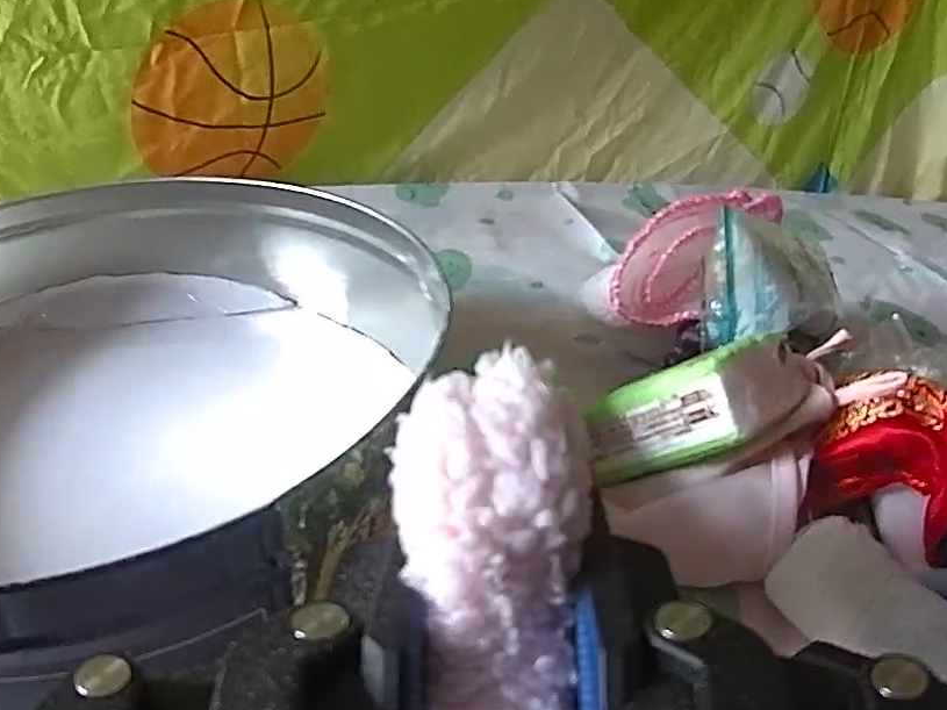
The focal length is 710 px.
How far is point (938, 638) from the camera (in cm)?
13.7
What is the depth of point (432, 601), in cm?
8.2
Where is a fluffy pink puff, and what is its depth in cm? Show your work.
Location: (493, 464)
Edge pixels: (407, 582), (568, 581)
Size in the image = sqrt((568 - 407)**2 + (582 - 581)**2) = 161 px
True size ~ 2.0 cm
Depth = focal length * true size / size in the image = 710 * 2.0 / 161 = 8.8 cm
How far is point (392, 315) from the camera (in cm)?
27.4
